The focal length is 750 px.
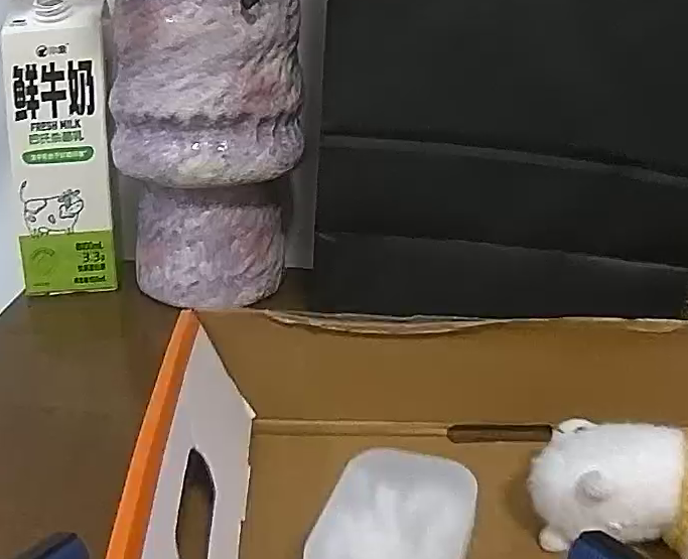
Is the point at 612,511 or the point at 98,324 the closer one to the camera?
the point at 612,511

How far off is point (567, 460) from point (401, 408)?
107mm

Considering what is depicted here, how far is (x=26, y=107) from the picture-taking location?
48.5 centimetres

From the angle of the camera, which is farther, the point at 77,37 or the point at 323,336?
the point at 77,37

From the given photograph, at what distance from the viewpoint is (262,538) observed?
1.031ft

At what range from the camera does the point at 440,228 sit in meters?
0.49

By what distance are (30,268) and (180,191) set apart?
0.14 metres

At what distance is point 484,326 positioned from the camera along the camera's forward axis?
1.211 ft

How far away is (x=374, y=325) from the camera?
0.37 m

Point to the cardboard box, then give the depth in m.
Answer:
(498,375), 0.381 m

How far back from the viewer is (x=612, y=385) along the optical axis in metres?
0.39

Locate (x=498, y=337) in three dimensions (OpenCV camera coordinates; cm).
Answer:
(7.7, 2.9, 37.2)

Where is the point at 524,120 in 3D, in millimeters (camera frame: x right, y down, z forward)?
(113, -102, 459)

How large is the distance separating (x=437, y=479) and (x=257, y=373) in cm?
16.6

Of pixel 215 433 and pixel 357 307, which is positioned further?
pixel 357 307

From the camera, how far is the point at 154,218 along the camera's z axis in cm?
51.0

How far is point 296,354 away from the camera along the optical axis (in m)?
0.37

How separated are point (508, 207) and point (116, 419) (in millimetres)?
275
